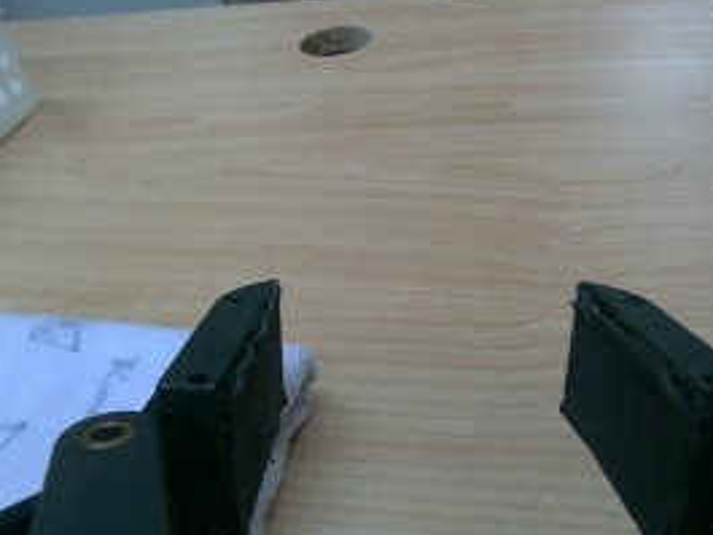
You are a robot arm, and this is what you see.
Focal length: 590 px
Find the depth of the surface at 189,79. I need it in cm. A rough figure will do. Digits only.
39

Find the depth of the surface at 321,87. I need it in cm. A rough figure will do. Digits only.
35

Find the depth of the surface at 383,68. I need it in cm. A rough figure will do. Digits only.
36

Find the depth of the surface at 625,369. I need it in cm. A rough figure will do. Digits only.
8

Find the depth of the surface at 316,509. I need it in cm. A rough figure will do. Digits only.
16

